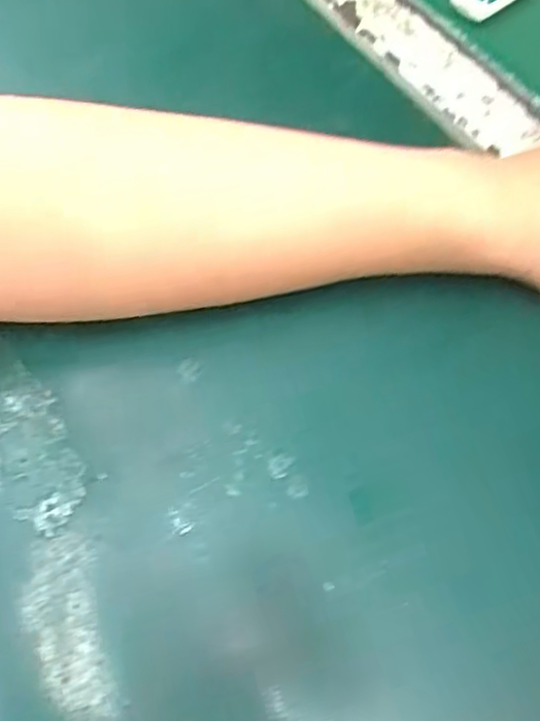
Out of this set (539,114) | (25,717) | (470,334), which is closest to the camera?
(25,717)

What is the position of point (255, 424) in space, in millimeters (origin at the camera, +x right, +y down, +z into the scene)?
(-6, 25, 276)

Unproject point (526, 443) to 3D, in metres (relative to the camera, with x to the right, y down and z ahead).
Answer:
(0.101, 0.033, 0.276)

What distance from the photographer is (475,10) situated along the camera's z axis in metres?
0.377

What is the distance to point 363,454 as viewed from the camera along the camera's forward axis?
0.909 feet

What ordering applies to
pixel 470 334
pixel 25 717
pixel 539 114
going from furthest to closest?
pixel 539 114 → pixel 470 334 → pixel 25 717

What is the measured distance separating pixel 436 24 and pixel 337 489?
0.269 metres

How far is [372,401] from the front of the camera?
279mm

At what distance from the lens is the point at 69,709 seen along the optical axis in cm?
25.2

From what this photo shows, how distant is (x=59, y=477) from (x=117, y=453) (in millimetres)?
23

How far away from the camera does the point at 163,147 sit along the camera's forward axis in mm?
261

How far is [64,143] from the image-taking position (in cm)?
25.3

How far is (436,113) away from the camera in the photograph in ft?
1.127

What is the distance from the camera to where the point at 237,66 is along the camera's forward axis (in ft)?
1.601

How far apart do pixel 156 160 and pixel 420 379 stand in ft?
0.440

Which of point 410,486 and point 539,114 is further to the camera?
point 539,114

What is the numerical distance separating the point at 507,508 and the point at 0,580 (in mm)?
190

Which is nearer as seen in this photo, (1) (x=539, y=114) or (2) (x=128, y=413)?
(2) (x=128, y=413)

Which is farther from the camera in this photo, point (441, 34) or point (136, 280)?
point (441, 34)

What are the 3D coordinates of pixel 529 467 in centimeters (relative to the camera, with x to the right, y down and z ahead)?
(10.2, 4.2, 27.6)

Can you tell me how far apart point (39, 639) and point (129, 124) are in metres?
0.190

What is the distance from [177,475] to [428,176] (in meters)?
0.150

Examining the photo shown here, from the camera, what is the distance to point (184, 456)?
0.893ft
